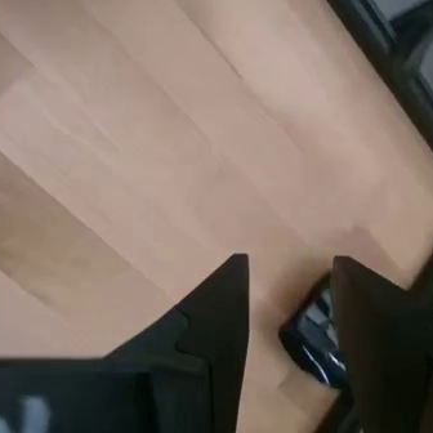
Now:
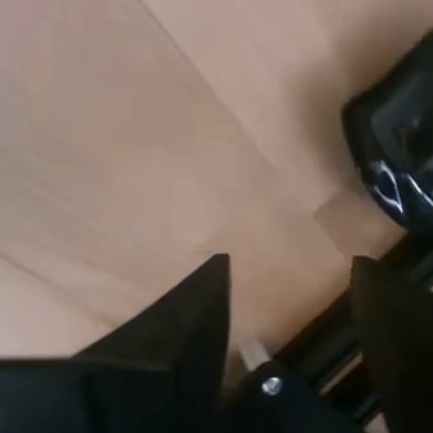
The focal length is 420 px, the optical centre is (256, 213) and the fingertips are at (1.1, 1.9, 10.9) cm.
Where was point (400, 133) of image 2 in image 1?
[319, 326]
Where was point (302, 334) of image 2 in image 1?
out of view
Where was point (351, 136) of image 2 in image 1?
[284, 339]
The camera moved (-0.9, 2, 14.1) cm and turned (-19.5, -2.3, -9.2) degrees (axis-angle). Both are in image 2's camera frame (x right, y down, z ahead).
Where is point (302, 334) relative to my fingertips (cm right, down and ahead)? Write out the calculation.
In image 1: out of view, so can't triangulate
Estimated depth ≈ 20.0 cm
Right of the camera = (x - centre x) · depth / focal length = (302 - 256) · 20.0 / 420 = 2.2 cm
Down from the camera = (y - centre y) · depth / focal length = (334 - 213) · 20.0 / 420 = 5.8 cm
Offset = (right, down, depth) - fingertips = (2.2, 5.8, 20.0) - (1.1, 1.9, 10.9) = (1.1, 3.9, 9.1) cm
Is that point where the fingertips would close? no
